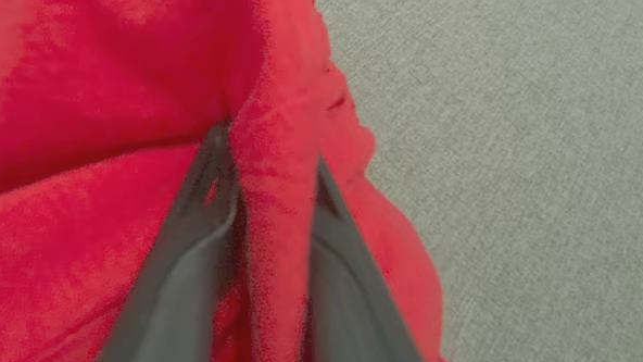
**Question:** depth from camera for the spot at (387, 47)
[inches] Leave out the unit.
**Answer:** 9.5

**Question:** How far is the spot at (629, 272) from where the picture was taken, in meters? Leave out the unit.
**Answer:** 0.235

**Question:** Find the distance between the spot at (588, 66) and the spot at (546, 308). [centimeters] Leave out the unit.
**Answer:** 15.2

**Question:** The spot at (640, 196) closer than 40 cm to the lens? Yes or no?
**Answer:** Yes

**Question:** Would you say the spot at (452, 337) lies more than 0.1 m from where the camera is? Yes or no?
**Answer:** Yes

